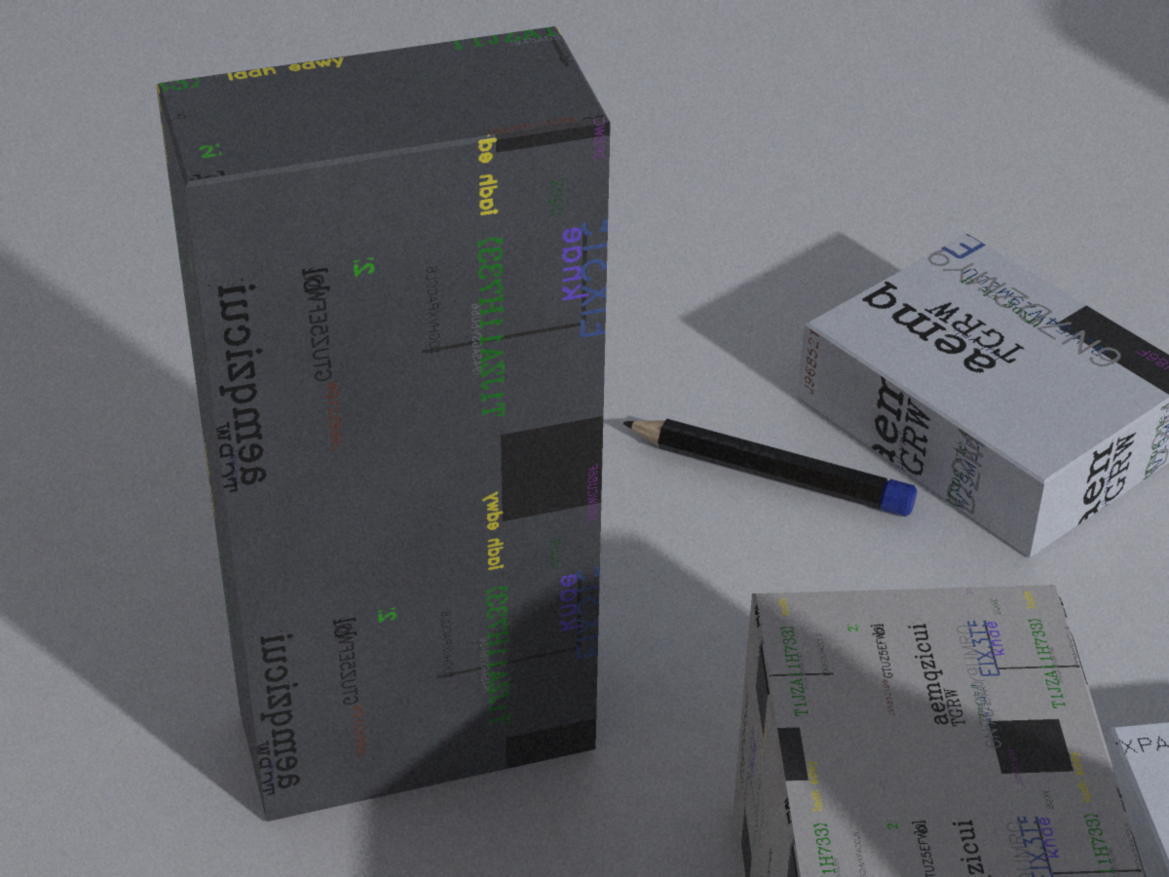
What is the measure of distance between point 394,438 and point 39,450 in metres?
0.203

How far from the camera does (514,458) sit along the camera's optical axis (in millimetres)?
477

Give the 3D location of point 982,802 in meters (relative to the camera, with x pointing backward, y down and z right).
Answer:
(-0.443, 0.073, 0.080)

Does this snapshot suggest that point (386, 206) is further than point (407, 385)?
No

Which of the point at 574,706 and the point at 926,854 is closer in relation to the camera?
the point at 926,854

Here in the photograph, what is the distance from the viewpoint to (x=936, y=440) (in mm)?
610

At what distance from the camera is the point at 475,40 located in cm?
44.8

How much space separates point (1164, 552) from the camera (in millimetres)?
604

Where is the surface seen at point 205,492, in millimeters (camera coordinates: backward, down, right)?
(-618, 15, -106)

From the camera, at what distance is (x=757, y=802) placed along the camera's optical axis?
0.488 metres

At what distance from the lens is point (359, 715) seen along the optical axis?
515 millimetres

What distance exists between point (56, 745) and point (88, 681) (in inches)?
0.87

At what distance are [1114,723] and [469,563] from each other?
0.177 meters

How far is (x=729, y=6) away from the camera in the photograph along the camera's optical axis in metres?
0.823

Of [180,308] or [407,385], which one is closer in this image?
[407,385]

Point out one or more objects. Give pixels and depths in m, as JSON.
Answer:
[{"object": "pencil", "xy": [779, 465], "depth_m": 0.618}]

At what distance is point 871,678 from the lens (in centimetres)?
46.8

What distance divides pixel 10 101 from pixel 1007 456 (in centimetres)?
37.9
